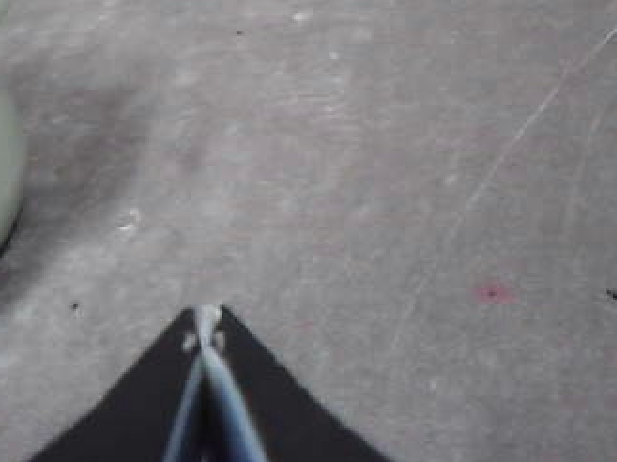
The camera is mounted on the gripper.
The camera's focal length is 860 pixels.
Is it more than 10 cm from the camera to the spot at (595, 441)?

yep

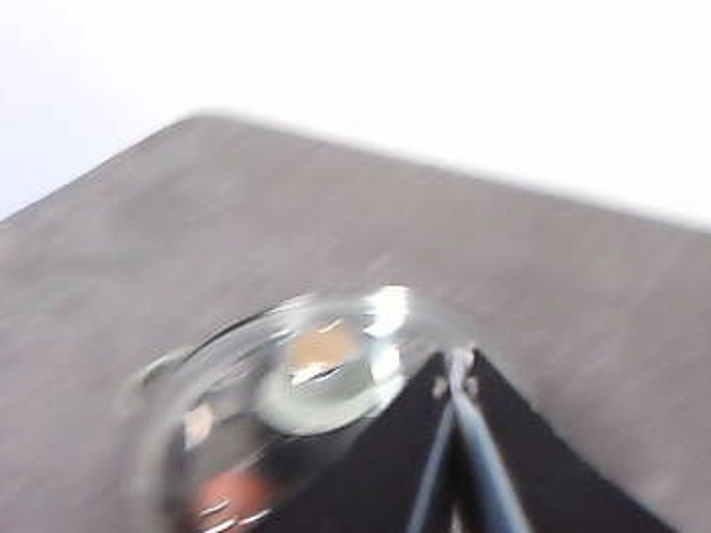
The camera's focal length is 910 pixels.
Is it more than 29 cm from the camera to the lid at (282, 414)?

yep

